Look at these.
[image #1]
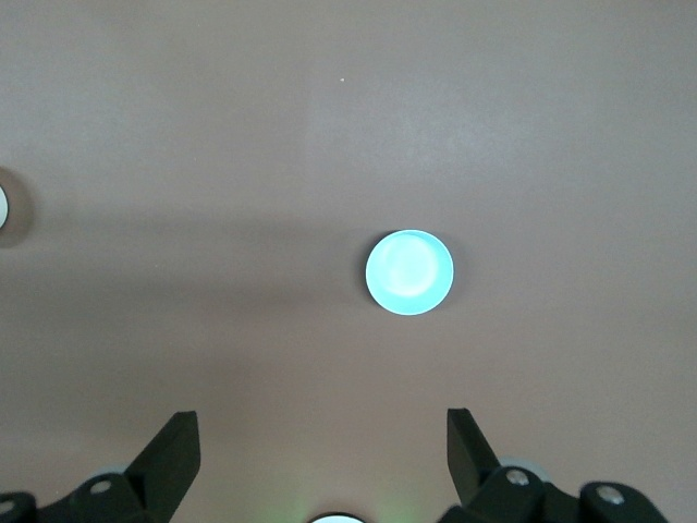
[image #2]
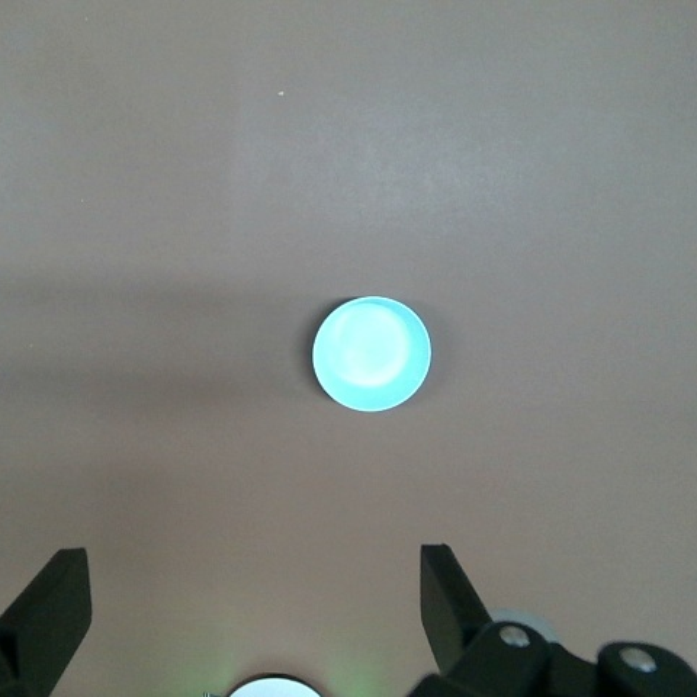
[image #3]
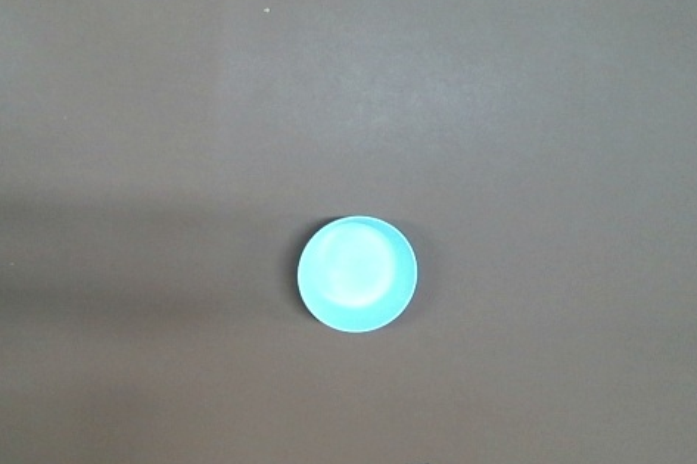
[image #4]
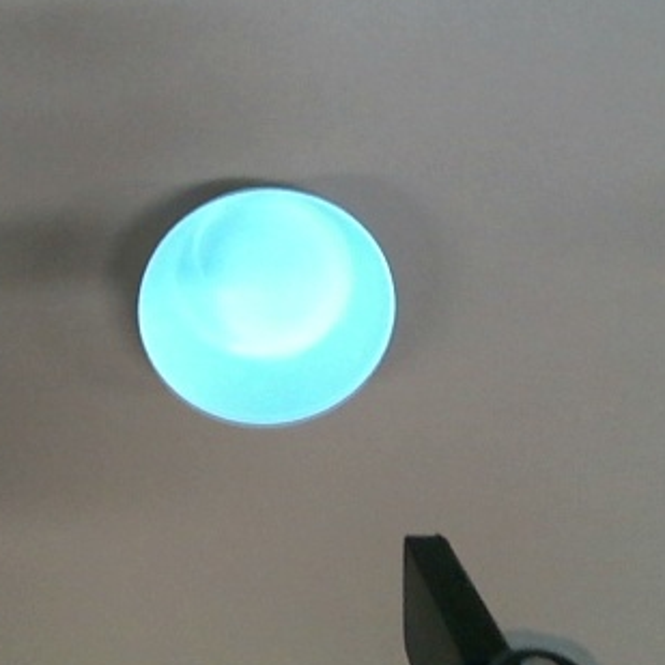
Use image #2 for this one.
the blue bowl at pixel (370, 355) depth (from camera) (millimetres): 603
